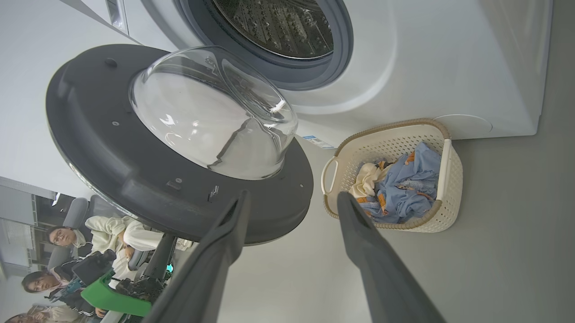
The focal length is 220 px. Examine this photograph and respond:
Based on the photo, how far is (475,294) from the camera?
0.366 metres

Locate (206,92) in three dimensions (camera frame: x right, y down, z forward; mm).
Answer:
(-112, -94, 313)

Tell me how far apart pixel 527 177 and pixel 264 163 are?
0.452 m

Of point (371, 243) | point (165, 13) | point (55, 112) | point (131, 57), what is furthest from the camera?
point (165, 13)

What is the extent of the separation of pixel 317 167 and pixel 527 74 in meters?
0.606

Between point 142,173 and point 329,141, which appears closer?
point 142,173

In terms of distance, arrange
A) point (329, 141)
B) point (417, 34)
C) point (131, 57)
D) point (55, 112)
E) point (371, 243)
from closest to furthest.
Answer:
point (371, 243) < point (55, 112) < point (417, 34) < point (131, 57) < point (329, 141)

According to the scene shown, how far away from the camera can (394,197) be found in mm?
458

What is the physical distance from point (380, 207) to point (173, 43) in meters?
0.599

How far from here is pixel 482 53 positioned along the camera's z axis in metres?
0.256

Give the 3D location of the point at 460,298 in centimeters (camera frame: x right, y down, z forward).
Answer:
(30.2, 24.3, 38.0)

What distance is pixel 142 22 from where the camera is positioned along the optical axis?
47.8 cm

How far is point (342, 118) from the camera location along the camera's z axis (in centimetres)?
55.6

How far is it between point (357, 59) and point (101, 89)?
365 millimetres

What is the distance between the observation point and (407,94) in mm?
386

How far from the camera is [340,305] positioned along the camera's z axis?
1.806 ft

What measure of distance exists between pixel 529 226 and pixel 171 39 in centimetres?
76.9

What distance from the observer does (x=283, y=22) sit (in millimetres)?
532

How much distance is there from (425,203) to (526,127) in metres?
0.200

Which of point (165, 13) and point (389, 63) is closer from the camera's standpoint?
point (389, 63)

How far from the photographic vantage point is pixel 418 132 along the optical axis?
0.467 meters

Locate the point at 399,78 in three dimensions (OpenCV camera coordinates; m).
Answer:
(0.178, -0.129, 0.354)
